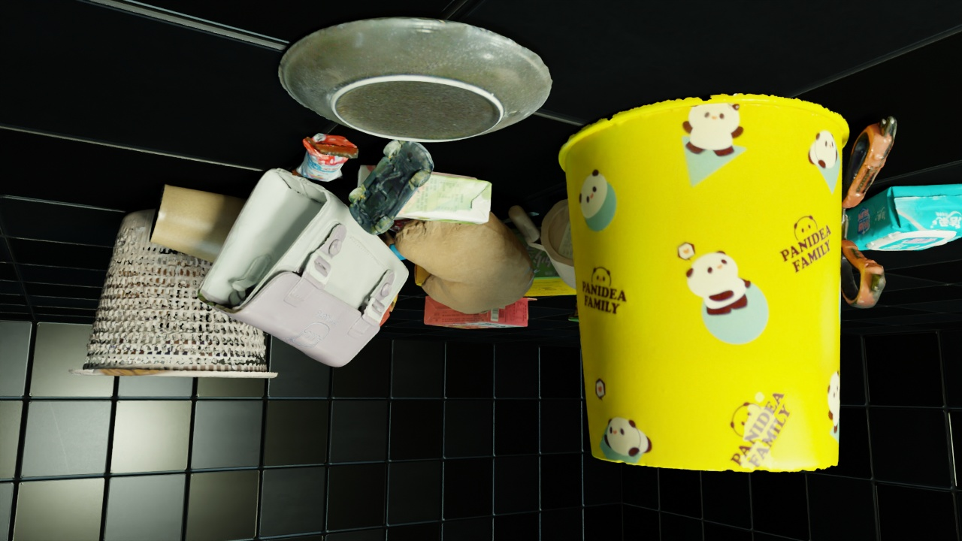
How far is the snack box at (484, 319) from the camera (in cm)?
99.6
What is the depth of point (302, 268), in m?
0.648
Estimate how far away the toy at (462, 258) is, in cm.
79.9
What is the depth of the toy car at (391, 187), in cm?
57.7
